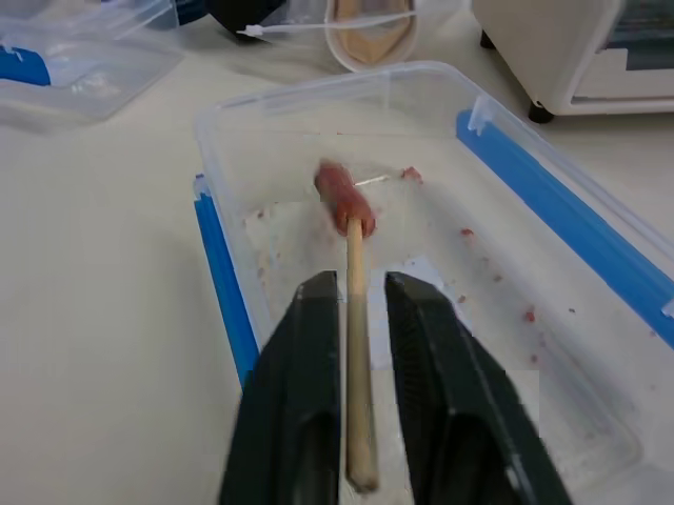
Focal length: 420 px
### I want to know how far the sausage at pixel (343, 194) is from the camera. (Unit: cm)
I'd say 18.8 centimeters.

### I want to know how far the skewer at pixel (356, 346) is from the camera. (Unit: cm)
I'd say 8.9 centimeters.

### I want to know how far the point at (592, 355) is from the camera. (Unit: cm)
I'd say 17.9 centimeters.

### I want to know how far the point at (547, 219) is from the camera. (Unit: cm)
I'd say 18.7 centimeters.

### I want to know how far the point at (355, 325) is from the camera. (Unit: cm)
I'd say 9.7 centimeters.

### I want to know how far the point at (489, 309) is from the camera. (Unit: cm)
I'd say 19.6 centimeters.

